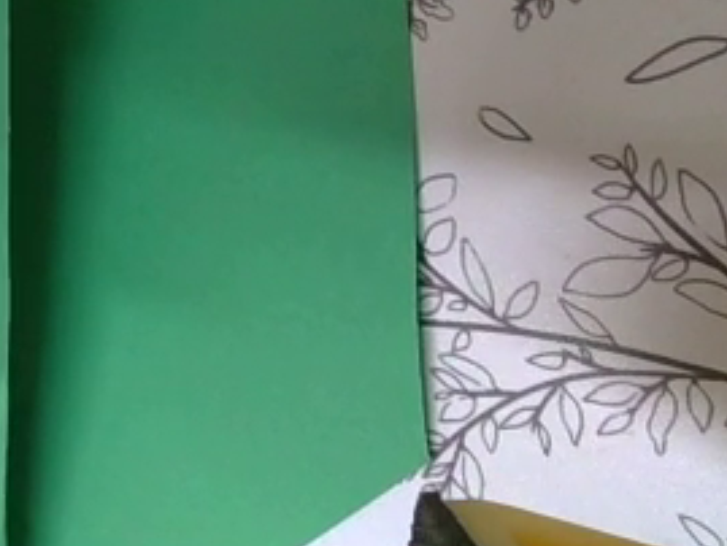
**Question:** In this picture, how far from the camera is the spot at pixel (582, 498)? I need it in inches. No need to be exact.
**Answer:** The spot at pixel (582, 498) is at a depth of 5 in.

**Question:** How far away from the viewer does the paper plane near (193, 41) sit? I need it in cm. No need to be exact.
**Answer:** The distance between the lens and the paper plane near (193, 41) is 12 cm.

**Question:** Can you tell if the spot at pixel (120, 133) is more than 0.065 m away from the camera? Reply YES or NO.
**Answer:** YES

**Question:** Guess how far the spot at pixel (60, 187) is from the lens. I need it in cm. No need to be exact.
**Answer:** From the lens, the spot at pixel (60, 187) is about 14 cm away.

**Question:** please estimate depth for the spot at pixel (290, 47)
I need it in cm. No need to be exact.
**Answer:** The spot at pixel (290, 47) lies at roughly 12 cm from the camera.

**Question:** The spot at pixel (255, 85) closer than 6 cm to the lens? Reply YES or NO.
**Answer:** NO

